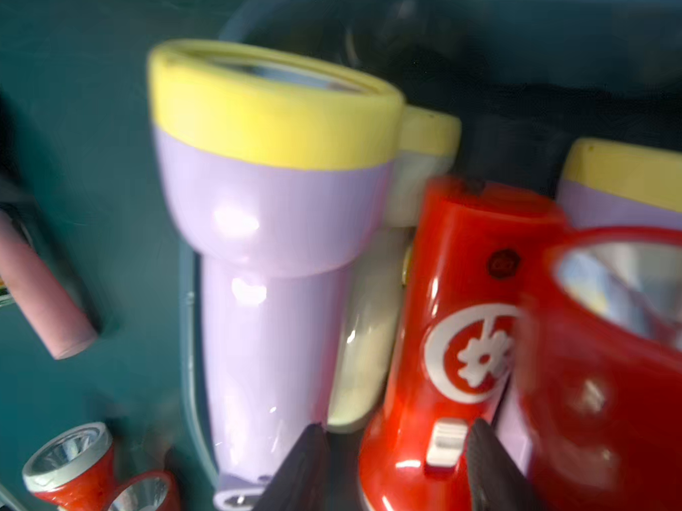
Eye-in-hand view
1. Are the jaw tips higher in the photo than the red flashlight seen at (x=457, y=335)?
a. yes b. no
b
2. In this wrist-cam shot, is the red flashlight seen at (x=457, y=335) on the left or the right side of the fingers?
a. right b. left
a
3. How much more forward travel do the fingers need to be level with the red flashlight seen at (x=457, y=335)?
8 millimeters
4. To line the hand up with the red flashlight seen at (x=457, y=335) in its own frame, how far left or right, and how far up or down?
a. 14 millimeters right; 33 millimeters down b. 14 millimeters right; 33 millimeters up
b
